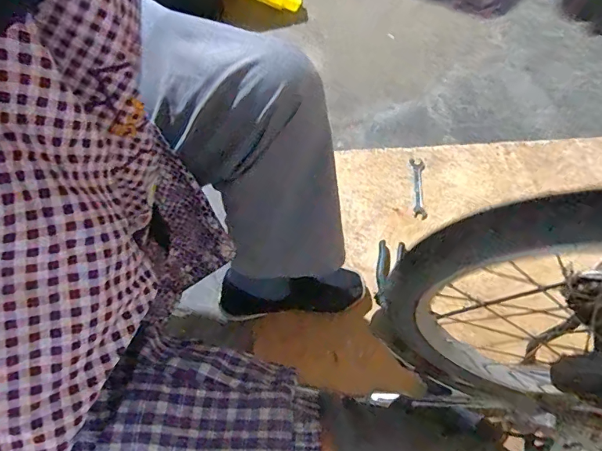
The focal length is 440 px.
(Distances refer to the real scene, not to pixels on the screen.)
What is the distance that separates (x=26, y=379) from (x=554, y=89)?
1.32 meters

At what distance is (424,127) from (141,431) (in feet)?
3.22

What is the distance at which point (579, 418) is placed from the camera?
35.4cm

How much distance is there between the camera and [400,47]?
51.02 inches

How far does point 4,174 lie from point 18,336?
70 mm

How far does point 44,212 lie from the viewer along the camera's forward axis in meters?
0.18

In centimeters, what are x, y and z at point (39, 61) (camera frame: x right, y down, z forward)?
(-10.5, -6.6, 18.0)

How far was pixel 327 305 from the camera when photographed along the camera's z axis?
794mm

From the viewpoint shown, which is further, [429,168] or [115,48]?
[429,168]

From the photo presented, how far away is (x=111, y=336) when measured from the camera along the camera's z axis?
223mm

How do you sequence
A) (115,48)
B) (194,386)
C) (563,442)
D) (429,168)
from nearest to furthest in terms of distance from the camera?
(115,48)
(194,386)
(563,442)
(429,168)

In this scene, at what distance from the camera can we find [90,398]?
0.21 metres

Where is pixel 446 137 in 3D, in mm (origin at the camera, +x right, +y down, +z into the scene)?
(358, -216, 1059)

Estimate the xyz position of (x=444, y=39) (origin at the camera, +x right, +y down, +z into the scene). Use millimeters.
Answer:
(422, -546, 1269)

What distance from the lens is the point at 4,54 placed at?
0.17 m

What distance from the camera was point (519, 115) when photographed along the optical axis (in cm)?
108.7

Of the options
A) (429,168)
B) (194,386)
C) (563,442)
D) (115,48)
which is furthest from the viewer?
(429,168)

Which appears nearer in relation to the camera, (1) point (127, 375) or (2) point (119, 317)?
(2) point (119, 317)

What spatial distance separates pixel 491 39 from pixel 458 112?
338 millimetres

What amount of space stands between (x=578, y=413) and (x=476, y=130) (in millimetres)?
839

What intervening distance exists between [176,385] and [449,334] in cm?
36.3

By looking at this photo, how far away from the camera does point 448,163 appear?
99.1 centimetres
